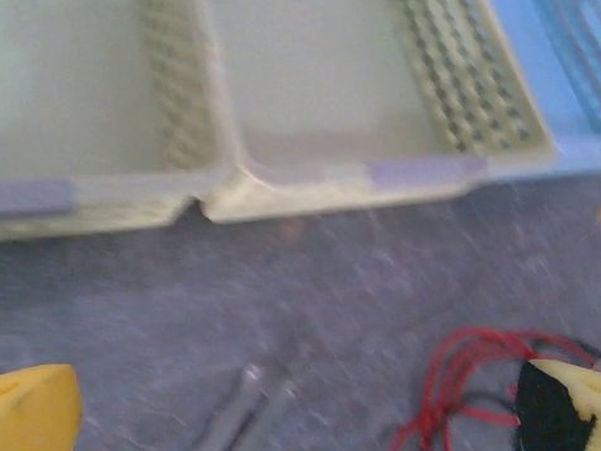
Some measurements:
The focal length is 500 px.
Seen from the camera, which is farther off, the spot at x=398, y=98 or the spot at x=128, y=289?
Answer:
the spot at x=398, y=98
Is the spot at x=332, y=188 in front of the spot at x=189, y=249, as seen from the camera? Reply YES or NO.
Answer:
YES
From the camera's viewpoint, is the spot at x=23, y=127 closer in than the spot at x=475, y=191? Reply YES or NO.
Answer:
YES
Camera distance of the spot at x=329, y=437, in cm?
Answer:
roughly 27.3 centimeters
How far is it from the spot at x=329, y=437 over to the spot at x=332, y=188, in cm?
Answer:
roughly 13.7 centimeters
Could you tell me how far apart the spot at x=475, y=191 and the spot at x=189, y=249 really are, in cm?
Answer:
roughly 23.0 centimeters
